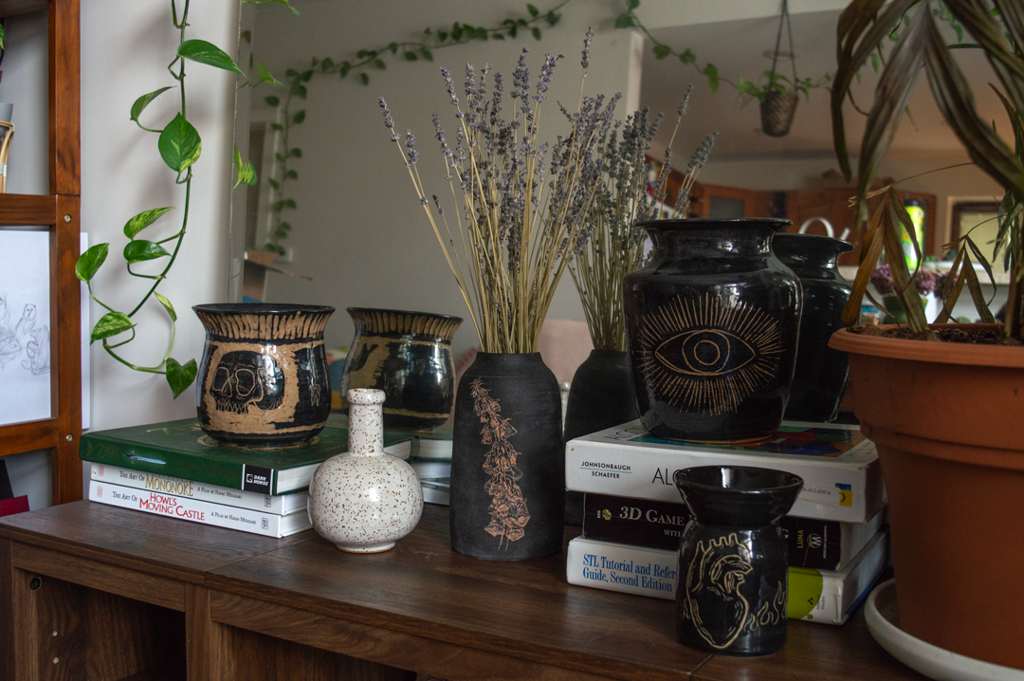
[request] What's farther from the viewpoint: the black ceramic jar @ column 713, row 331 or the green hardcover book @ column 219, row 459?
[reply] The more distant is the green hardcover book.
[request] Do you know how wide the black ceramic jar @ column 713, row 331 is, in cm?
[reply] Around 22.1cm across.
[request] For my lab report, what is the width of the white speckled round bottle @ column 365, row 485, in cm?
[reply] I'd say 12.0cm.
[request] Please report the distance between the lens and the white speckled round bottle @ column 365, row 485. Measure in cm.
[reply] It's about 112.2cm away.
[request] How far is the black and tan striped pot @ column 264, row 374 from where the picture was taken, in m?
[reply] Looks like 1.238m.
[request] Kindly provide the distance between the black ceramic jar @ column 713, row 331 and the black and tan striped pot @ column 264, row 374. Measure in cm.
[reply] Roughly 53.2cm in a straight line.
